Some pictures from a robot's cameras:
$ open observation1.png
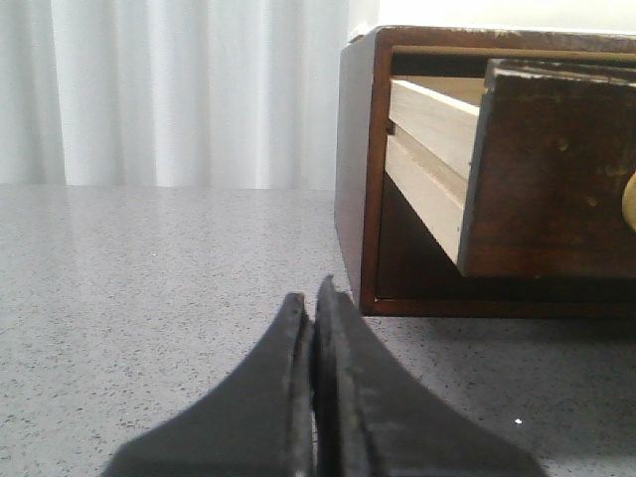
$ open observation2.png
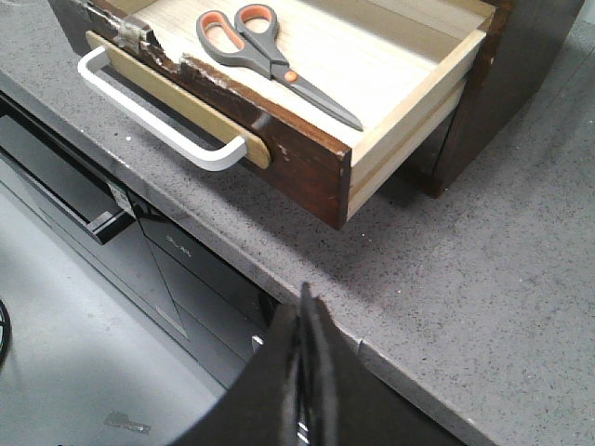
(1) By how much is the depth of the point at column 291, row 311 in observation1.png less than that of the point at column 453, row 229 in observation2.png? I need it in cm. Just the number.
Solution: 33.7
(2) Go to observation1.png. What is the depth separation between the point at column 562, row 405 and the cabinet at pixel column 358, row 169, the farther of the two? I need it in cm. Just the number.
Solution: 10.8
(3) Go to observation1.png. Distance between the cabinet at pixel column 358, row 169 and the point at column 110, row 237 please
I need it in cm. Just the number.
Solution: 31.1
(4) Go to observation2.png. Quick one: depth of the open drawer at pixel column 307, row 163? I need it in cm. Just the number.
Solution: 28.1
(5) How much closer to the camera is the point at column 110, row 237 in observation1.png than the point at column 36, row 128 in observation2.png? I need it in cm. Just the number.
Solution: 8.6
